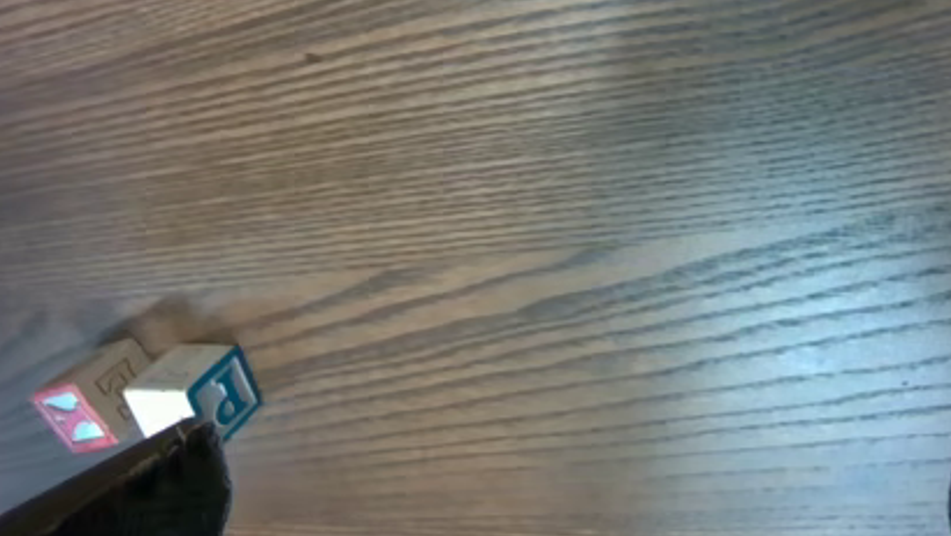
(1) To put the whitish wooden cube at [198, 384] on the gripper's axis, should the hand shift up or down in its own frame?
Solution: Down
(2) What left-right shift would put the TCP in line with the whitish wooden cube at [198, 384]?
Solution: Left 14.2 cm
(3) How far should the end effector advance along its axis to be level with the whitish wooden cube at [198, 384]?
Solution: Approximately 14.5 cm
